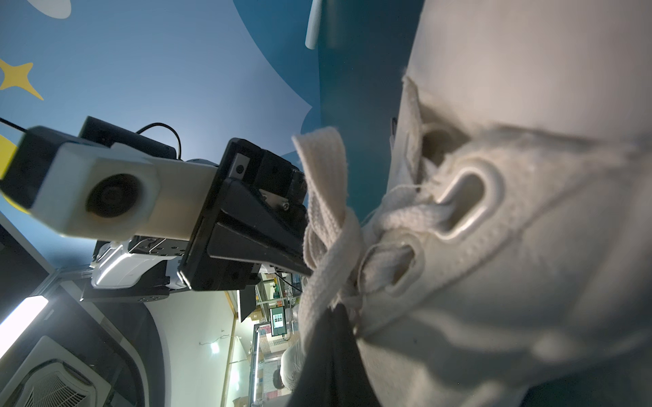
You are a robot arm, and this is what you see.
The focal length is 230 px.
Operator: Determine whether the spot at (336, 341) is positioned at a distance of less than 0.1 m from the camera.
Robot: Yes.
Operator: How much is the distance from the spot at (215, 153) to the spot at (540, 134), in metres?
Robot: Estimated: 0.770 m.
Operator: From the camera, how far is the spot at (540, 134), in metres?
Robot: 0.038 m.
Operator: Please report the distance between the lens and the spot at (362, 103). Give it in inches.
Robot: Its depth is about 10.7 in.
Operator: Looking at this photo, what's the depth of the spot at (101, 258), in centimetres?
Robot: Maybe 30.8 cm.
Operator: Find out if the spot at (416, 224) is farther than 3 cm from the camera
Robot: Yes.
